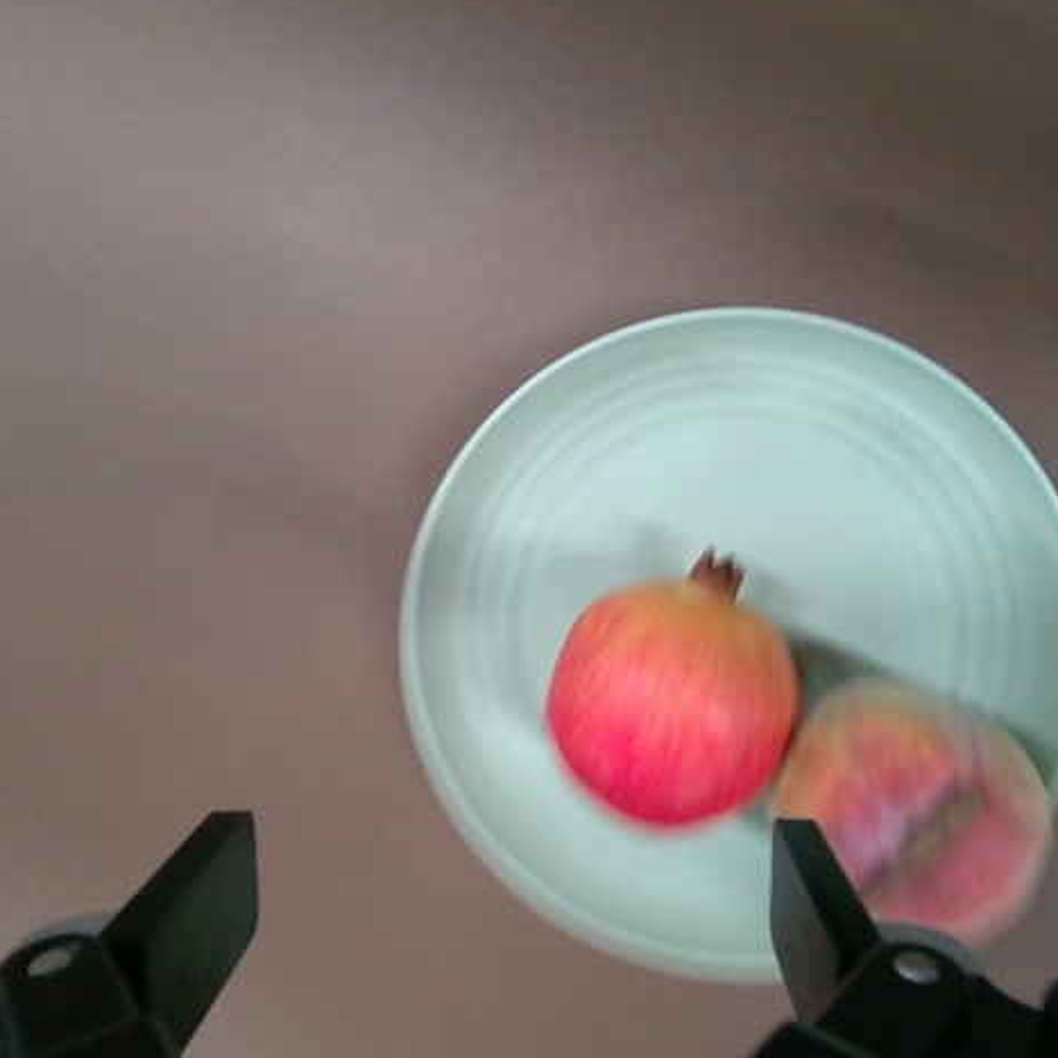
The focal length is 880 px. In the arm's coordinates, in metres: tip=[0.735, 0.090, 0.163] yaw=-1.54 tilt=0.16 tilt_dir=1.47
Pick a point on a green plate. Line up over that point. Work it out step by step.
Green plate: at (529, 492)
Where the gripper would land: (593, 686)
Offset right in the image ≈ -0.029 m
Offset up in the image ≈ 0.055 m
Image right, in the arm's axes = (cos(yaw), sin(yaw)) = (cos(-1.54), sin(-1.54)) = (0.031, -1.000)
Image up, in the arm's axes = (-sin(yaw), cos(yaw)) = (1.000, 0.031)
Move = offset right · image right + offset up · image up = -0.029 · (0.031, -1.000) + 0.055 · (1.000, 0.031) = (0.054, 0.031) m
Target = tip + move = (0.735, 0.090) + (0.054, 0.031) = (0.789, 0.121) m
Distance to move = √(0.054² + 0.031²) = 0.062 m
Lined up already (within 0.02 m)? 0.062 ≥ 0.02, so no
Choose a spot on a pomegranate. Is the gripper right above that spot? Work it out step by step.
Pomegranate: at (673, 701)
Where the gripper would land: (593, 686)
Offset right in the image ≈ 0.024 m
Offset up in the image ≈ -0.003 m
Image right, in the arm's axes = (cos(yaw), sin(yaw)) = (cos(-1.54), sin(-1.54)) = (0.031, -1.000)
Image up, in the arm's axes = (-sin(yaw), cos(yaw)) = (1.000, 0.031)
Move = offset right · image right + offset up · image up = 0.024 · (0.031, -1.000) + (-0.003) · (1.000, 0.031) = (-0.002, -0.024) m
Target = tip + move = (0.735, 0.090) + (-0.002, -0.024) = (0.733, 0.066) m
Distance to move = √((-0.002)² + (-0.024)²) = 0.024 m
Lined up (within 0.02 m)? 0.024 ≥ 0.02, so no
